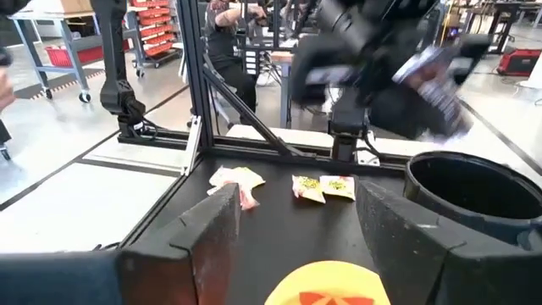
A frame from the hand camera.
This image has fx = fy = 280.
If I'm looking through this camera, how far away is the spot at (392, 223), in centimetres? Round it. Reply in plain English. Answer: The spot at (392, 223) is at a depth of 8 centimetres.
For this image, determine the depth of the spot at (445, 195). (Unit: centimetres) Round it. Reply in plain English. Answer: Relative to the camera, the spot at (445, 195) sits at a depth of 49 centimetres.
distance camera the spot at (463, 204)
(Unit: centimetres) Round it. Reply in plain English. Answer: Along the camera's viewing axis, the spot at (463, 204) is 49 centimetres out.
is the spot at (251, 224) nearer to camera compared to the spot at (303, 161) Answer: yes
